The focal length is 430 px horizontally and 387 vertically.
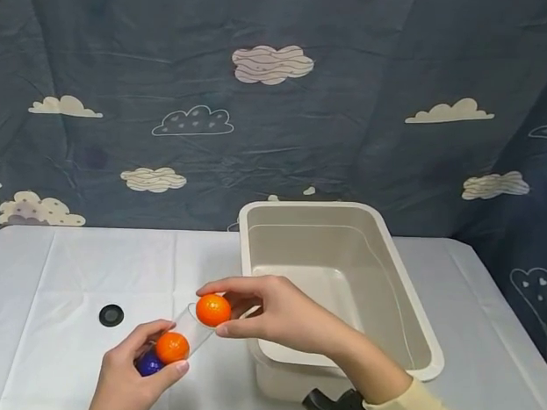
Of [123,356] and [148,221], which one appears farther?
[148,221]

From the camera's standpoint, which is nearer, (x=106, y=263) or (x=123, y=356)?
(x=123, y=356)

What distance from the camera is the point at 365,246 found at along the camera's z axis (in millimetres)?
777

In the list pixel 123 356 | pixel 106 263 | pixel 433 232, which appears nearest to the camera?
pixel 123 356

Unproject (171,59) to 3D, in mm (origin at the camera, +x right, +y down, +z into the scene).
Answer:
(-148, -242, 609)

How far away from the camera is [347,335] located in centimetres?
47.1

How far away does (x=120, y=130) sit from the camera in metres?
0.691

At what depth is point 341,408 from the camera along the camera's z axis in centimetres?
48.6

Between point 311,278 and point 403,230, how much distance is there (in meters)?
0.224

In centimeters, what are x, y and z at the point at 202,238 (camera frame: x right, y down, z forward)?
(-15.0, 8.2, 91.6)

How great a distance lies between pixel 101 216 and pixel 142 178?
0.152 m

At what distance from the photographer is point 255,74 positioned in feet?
2.150

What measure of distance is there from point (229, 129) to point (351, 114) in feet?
0.628

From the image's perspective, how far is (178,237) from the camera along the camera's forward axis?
905mm

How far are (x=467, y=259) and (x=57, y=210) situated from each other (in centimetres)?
80.6

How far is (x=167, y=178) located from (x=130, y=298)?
25.9 centimetres

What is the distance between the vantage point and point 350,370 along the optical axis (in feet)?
1.551

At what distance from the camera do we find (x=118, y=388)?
45.6cm

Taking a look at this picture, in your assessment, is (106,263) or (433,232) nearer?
(106,263)

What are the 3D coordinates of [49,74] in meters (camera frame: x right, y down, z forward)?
(-0.352, -0.234, 0.606)

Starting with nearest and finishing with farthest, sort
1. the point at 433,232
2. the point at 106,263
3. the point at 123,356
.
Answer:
the point at 123,356 < the point at 106,263 < the point at 433,232

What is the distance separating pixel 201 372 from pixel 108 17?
61.5 cm

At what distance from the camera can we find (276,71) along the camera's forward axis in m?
0.655
